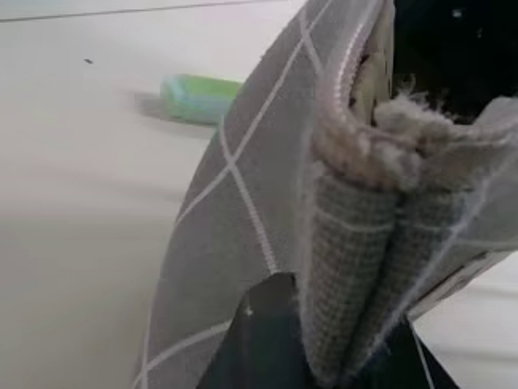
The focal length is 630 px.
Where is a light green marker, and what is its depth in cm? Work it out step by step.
Pixel: (203, 98)
Endpoints: (195, 124), (203, 75)
Size in the image = √((203 − 195)² + (124 − 75)²) = 50 px
True size ≈ 2.4 cm
Distance from the camera = focal length × true size / size in the image = 630 × 2.4 / 50 = 30.2 cm
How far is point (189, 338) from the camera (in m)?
0.114
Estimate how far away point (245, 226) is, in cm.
11.8
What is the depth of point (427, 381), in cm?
6.5
